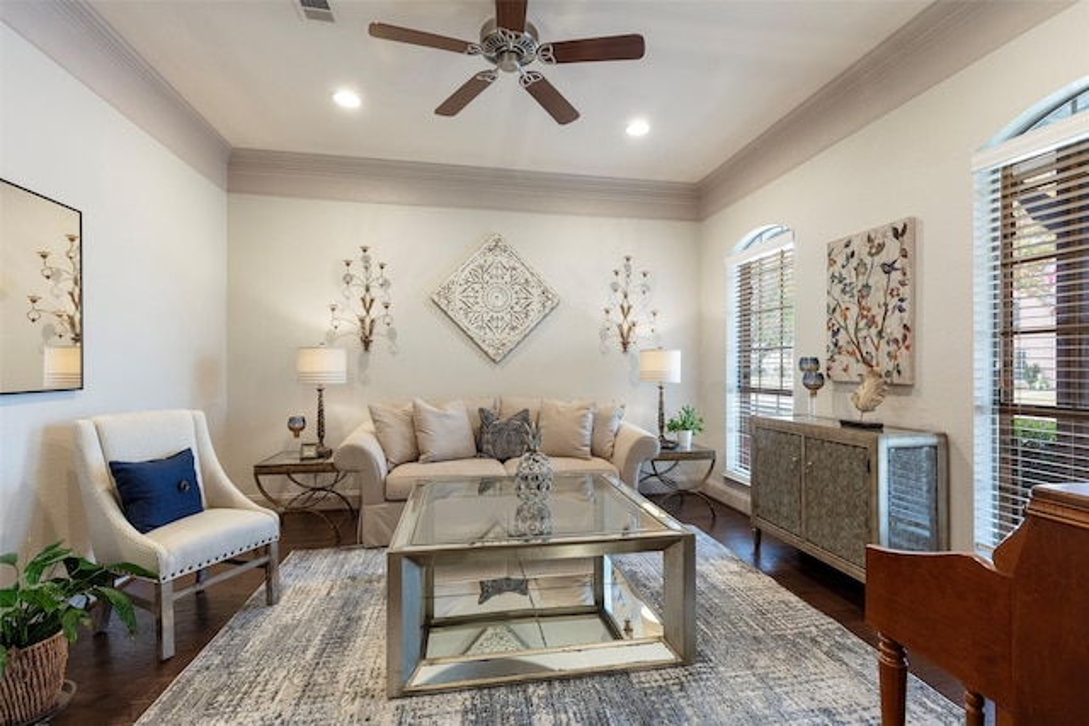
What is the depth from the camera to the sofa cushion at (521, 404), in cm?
411.7
